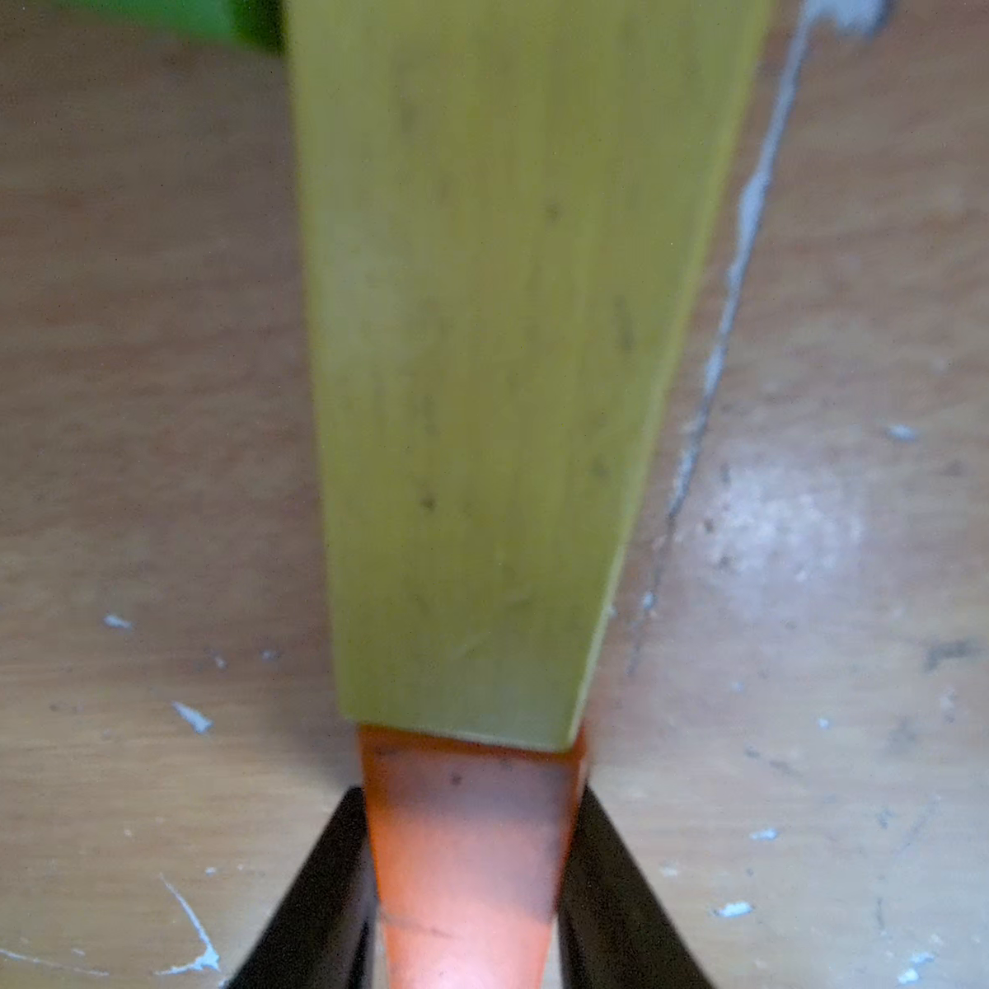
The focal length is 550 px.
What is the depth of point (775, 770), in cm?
8.5
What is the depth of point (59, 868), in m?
0.123
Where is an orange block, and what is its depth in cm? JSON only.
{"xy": [470, 808], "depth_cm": 7.3}
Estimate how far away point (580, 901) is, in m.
0.078
